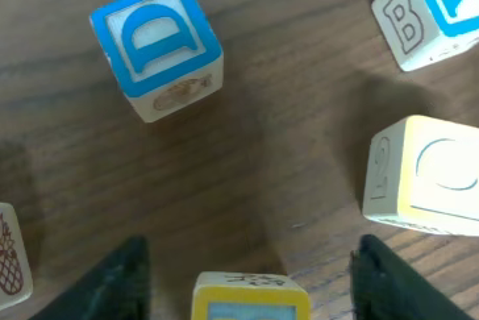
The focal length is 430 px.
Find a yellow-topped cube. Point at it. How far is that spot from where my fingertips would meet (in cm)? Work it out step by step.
Where the fingertips would meet: pixel (243, 259), depth ≈ 9.5 cm
Yellow-topped cube: pixel (252, 307), depth ≈ 10.6 cm
Forward = object depth − fingertip depth = 10.6 − 9.5 = 1.1 cm
Right of the fingertips ≈ 0.2 cm
Down from the fingertips ≈ 1.6 cm
Straight-line distance = √(forward² + right² + down²) = √(1.1² + 0.2² + 1.6²) = 2.0 cm
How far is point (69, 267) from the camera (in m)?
0.133
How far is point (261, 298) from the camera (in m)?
0.107
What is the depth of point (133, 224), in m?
0.138
